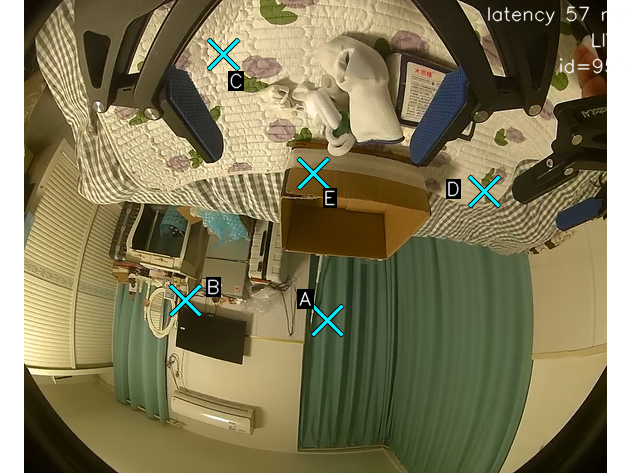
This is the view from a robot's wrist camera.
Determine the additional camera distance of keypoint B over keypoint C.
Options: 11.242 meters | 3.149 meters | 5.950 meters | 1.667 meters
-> 1.667 meters
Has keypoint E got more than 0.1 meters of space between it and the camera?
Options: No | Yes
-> Yes
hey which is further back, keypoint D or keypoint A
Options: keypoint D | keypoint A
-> keypoint A
